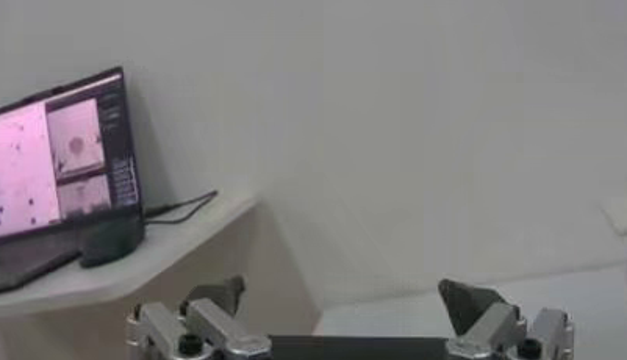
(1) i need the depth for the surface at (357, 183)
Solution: 31.1 in
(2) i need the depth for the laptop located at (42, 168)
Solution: 36.4 in
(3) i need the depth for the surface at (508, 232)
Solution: 28.7 in
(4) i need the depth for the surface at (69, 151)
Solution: 35.4 in
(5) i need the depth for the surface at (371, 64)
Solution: 29.4 in
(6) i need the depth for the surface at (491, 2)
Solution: 26.7 in
